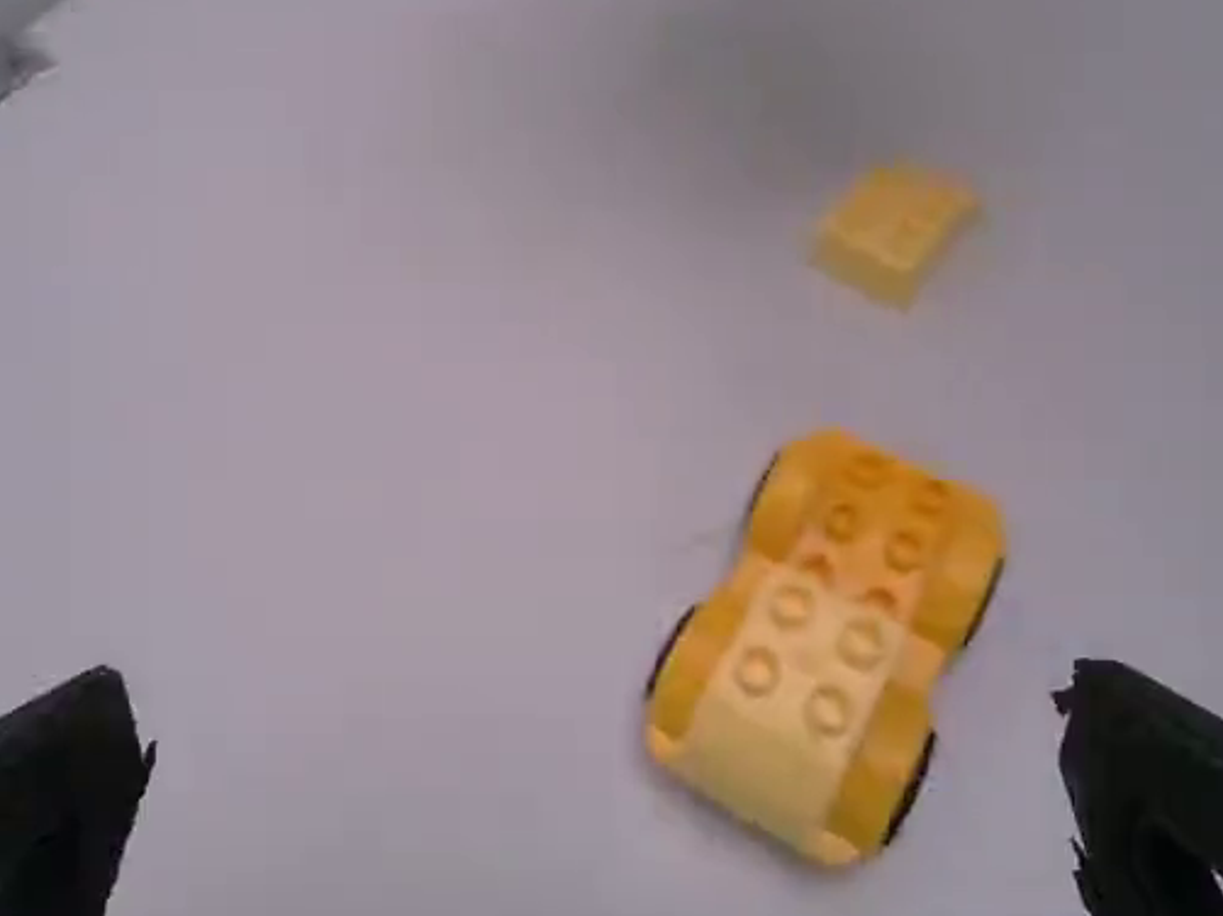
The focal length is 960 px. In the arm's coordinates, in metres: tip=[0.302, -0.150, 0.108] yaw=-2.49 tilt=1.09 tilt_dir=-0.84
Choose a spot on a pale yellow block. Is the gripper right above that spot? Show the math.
Pale yellow block: at (888, 230)
Going straight down, the gripper lands at: (703, 904)
Gap right in the image ≈ 0.068 m
Gap up in the image ≈ 0.175 m
Image right, in the arm's axes = (cos(yaw), sin(yaw)) = (cos(-2.49), sin(-2.49)) = (-0.795, -0.606)
Image up, in the arm's axes = (-sin(yaw), cos(yaw)) = (0.606, -0.795)
Move = gap right × image right + gap up × image up = 0.068 × (-0.795, -0.606) + 0.175 × (0.606, -0.795) = (0.052, -0.180) m
New position = tip + move = (0.302, -0.150) + (0.052, -0.180) = (0.354, -0.330) m
Distance to move = √(0.052² + (-0.180)²) = 0.187 m
Lined up (within 0.02 m)? 0.187 ≥ 0.02, so no
